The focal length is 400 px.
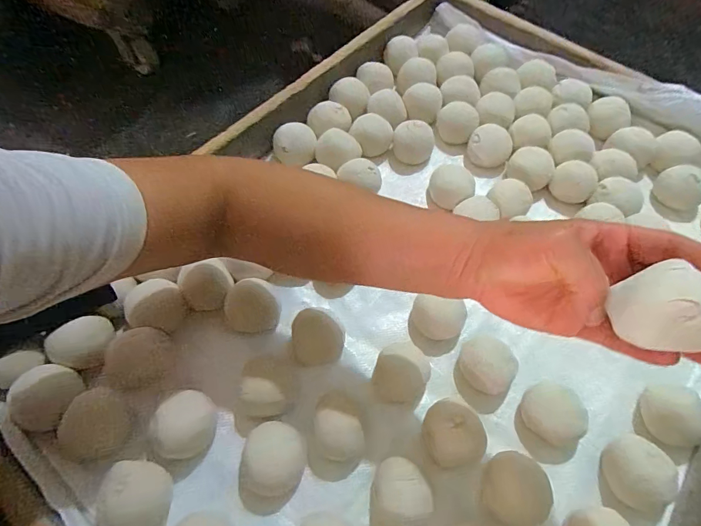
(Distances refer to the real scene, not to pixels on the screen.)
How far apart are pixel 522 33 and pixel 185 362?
2.152 ft

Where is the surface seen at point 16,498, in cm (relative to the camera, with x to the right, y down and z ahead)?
(-25.1, 17.7, 30.6)

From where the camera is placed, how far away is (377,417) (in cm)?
39.0

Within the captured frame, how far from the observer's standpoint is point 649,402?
0.367 metres

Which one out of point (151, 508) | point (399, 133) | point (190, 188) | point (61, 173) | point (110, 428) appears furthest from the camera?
point (399, 133)

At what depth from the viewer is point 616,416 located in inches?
15.08

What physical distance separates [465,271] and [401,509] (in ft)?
0.658

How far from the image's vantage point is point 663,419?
354 millimetres

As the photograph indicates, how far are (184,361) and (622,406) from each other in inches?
16.92

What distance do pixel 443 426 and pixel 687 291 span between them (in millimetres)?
214

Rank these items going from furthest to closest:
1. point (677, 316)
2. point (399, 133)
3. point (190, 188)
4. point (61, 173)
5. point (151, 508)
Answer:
1. point (399, 133)
2. point (151, 508)
3. point (190, 188)
4. point (61, 173)
5. point (677, 316)

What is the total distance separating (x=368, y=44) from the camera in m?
0.578

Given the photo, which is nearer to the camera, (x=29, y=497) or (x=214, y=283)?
(x=29, y=497)

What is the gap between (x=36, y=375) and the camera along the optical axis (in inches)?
14.33

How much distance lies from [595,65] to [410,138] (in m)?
0.289

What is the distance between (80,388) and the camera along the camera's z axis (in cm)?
36.9

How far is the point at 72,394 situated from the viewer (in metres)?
0.365

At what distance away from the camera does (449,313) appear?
0.414 m

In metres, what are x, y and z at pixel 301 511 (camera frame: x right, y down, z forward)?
(-0.042, 0.215, 0.346)

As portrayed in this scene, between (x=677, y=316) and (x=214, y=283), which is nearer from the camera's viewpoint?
(x=677, y=316)

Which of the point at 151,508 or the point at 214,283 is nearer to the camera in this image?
the point at 151,508

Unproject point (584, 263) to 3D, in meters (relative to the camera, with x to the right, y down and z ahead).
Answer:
(0.134, 0.000, 0.228)

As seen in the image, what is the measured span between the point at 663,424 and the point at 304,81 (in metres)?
0.546
